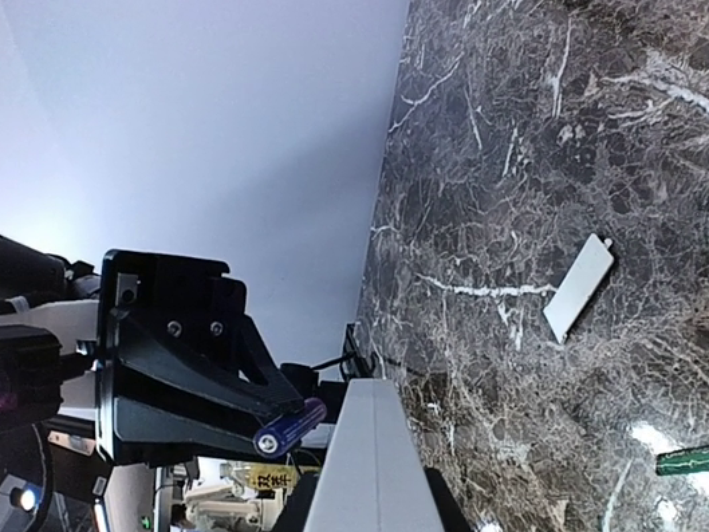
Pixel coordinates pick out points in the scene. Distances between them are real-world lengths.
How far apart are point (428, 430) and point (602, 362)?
0.244 m

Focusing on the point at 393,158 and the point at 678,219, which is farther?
the point at 393,158

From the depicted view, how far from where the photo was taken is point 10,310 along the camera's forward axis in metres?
0.148

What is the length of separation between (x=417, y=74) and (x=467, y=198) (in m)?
0.278

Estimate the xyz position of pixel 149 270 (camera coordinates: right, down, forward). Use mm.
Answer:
(-93, 2, 194)

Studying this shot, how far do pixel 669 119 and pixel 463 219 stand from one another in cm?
23.7

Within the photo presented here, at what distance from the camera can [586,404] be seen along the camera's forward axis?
0.699ft

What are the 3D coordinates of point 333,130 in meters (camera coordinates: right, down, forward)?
(-0.037, -0.226, 0.746)

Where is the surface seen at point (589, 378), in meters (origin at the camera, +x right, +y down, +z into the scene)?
(0.123, 0.060, 0.215)

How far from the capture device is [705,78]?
0.148 m

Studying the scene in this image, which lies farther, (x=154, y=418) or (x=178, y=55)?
(x=178, y=55)

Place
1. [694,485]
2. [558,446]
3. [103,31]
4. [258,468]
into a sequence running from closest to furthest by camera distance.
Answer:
[694,485]
[558,446]
[103,31]
[258,468]

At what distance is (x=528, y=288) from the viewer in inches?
11.27

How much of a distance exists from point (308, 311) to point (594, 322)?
0.637 metres

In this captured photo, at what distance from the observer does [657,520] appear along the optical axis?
0.484 ft

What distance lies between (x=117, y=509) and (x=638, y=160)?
6642 mm

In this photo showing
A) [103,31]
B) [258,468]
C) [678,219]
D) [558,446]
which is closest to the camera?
[678,219]

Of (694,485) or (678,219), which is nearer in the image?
(694,485)

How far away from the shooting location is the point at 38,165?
0.683m

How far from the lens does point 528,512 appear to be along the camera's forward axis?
0.790ft

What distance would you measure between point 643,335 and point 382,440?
0.151 metres

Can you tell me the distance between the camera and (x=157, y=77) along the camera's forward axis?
68.3 cm

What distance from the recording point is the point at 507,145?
331mm
